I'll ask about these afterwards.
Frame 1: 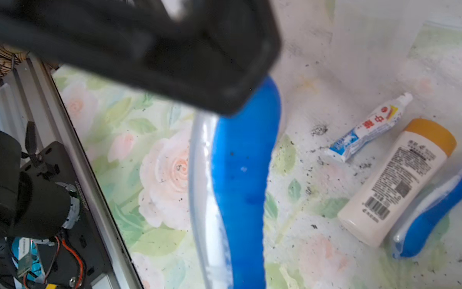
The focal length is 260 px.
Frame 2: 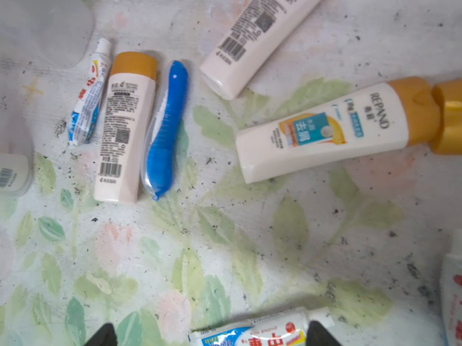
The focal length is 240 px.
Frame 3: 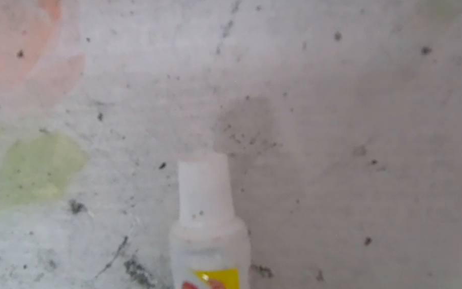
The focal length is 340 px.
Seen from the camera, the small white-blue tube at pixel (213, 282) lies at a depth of 2.8 inches.
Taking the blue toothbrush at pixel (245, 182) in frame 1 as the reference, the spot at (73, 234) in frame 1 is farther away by 8.5 inches.
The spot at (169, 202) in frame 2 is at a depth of 7.9 inches.
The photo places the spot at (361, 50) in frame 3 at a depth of 3.3 inches.
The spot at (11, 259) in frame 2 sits 8.8 inches from the camera.
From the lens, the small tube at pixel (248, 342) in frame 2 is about 6.4 inches away.
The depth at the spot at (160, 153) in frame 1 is 12.4 inches.
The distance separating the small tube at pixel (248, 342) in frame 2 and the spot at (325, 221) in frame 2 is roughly 3.8 inches.
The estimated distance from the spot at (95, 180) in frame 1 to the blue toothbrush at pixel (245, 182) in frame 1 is 12.2 inches.
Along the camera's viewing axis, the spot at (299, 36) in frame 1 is 12.8 inches out.
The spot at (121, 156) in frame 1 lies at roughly 13.0 inches from the camera.
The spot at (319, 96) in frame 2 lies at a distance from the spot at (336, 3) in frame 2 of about 2.7 inches.
